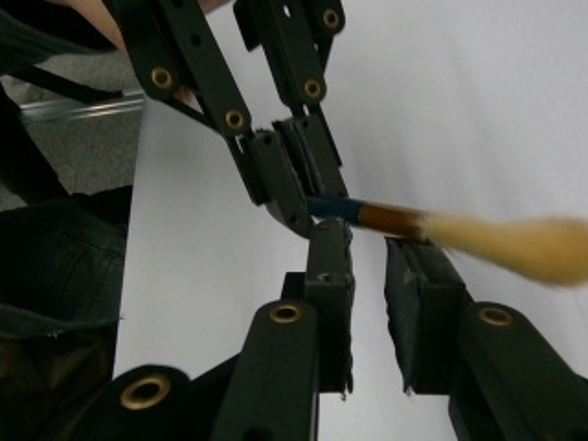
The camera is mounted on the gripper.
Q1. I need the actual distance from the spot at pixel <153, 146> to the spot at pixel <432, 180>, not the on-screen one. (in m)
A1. 0.211 meters

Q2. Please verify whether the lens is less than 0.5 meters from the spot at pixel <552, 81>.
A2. Yep

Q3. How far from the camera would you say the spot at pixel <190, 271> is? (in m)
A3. 0.260 meters

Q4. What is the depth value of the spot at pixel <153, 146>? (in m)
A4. 0.317 meters

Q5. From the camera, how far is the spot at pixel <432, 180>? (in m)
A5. 0.260 meters

